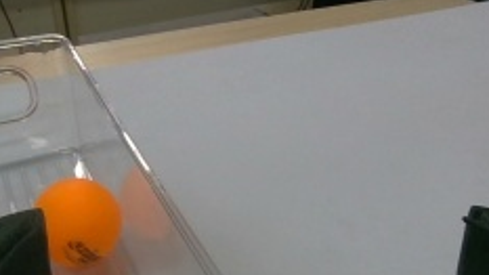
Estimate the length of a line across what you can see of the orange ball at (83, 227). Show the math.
Real span ≈ 3.7 cm
Edge pixels: (70, 180), (93, 261)
Span in the image = √((93 - 70)² + (261 - 180)²) = 84 px
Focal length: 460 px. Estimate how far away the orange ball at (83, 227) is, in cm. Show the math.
Distance from the camera = focal length × real span / span in the image = 460 × 3.7 / 84 = 20.3 cm
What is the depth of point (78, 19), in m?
1.454
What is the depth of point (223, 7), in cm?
166.8
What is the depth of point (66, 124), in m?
0.282
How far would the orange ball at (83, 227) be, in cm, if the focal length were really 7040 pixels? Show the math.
Distance from the camera = focal length × real span / span in the image = 7040 × 3.7 / 84 = 310.1 cm
